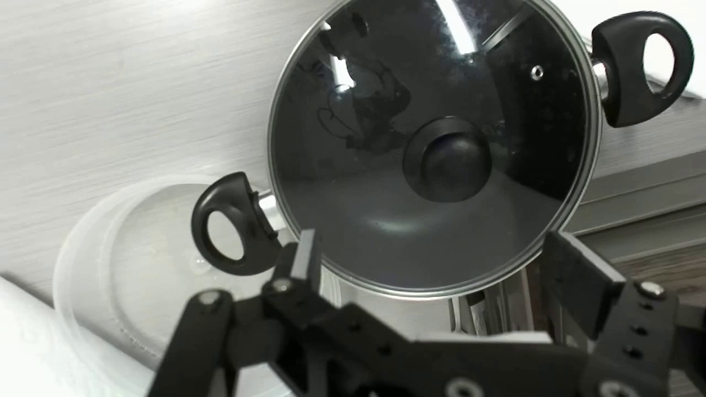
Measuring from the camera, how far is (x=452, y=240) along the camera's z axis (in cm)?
33.8

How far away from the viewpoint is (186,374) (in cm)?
8.3

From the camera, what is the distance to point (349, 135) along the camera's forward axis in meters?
0.291

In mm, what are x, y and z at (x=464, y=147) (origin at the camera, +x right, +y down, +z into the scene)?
(70, -33, 256)

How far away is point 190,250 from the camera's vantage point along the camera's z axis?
0.422m

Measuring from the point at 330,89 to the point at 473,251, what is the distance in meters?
0.179

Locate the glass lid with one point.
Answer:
(435, 149)

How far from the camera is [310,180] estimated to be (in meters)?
0.303

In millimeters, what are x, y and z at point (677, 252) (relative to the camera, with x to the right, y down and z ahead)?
(261, 42, 327)

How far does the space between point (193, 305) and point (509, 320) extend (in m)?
0.401

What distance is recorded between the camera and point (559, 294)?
14.9 centimetres

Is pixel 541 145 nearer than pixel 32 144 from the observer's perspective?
Yes

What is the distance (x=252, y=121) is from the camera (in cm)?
38.4

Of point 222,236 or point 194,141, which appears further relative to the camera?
point 222,236

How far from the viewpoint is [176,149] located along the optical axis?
38.6 centimetres

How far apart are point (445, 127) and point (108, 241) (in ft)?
1.154

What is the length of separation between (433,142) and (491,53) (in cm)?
7.9
